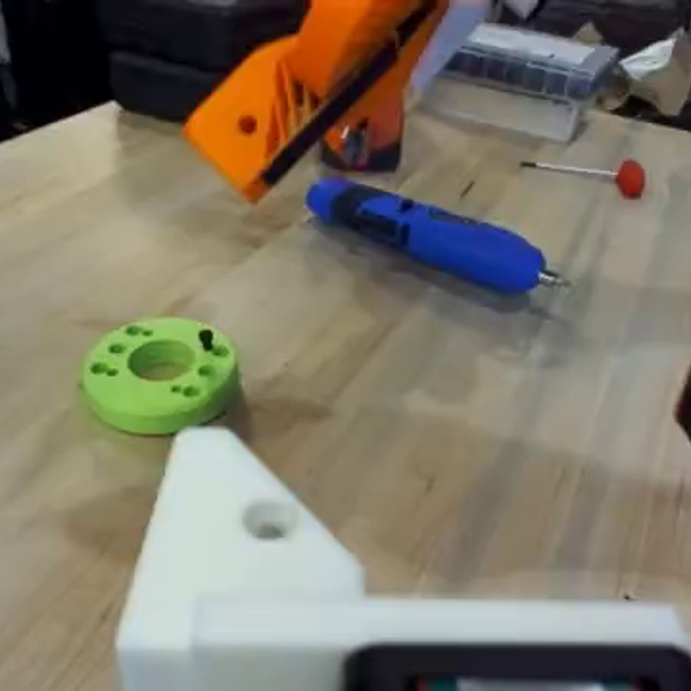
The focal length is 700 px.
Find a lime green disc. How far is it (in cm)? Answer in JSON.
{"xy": [162, 377], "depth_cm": 42.4}
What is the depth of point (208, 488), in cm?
13.9
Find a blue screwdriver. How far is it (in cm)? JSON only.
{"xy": [455, 242], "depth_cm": 52.3}
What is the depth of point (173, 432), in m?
0.39
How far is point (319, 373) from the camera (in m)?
0.44
